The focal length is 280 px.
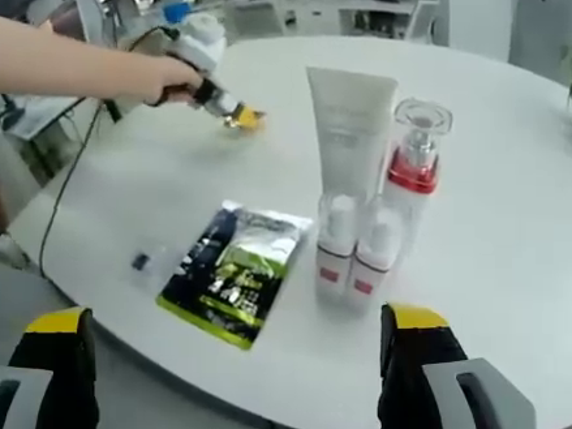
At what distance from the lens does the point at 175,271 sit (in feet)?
0.947

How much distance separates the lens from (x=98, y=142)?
54.6 cm

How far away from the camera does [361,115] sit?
165 mm

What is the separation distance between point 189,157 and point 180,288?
0.255m

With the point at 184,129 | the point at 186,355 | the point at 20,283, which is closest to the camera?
the point at 186,355

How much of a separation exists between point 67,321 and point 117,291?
0.752ft

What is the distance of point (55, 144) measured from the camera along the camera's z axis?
1308mm

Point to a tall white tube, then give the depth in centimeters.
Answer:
(349, 136), 17.8 centimeters

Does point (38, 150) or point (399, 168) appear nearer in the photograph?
point (399, 168)

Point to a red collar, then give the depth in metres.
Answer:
(413, 172), 0.171 metres

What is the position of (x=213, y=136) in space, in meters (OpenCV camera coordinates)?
(-0.133, -0.145, 0.483)

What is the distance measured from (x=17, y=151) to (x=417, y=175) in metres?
2.082

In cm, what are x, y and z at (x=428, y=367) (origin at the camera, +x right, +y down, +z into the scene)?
(4.7, 4.8, 6.9)

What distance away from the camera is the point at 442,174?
35.5cm

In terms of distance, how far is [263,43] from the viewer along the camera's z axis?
97.1 cm

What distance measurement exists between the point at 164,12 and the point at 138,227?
10.400ft

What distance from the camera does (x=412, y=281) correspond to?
0.842 ft

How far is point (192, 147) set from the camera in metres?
0.464

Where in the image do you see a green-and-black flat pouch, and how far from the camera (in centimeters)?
(233, 274), 27.9 centimeters

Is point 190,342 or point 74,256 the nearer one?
point 190,342
